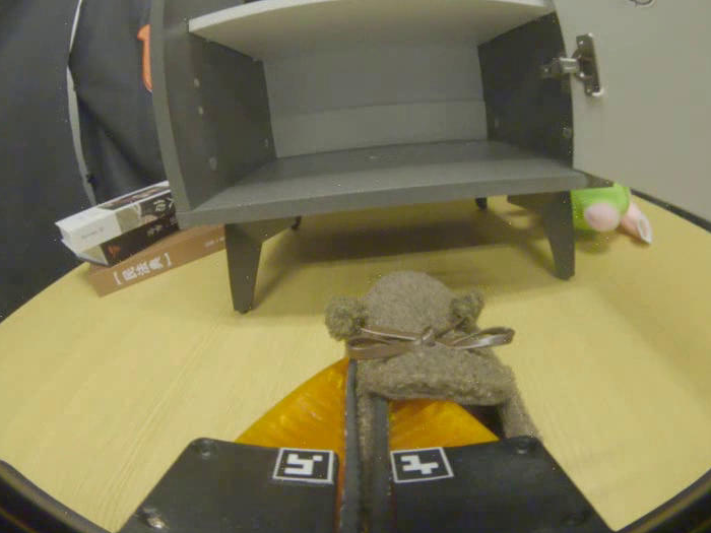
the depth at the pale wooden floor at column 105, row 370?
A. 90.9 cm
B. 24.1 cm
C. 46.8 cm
B.
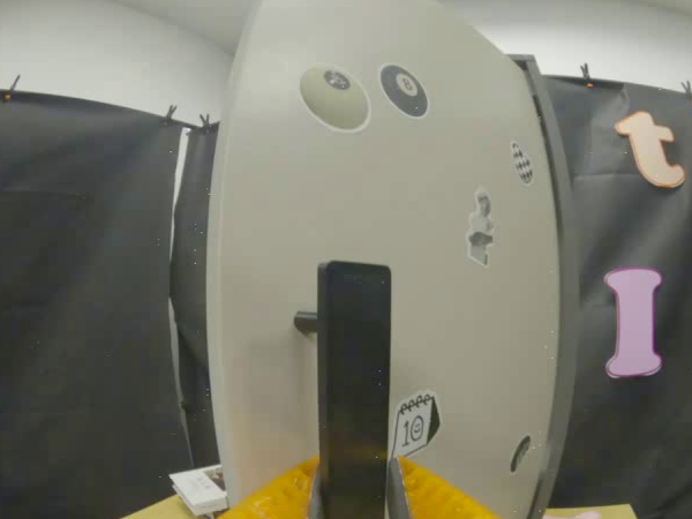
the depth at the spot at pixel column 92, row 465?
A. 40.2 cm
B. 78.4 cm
B.
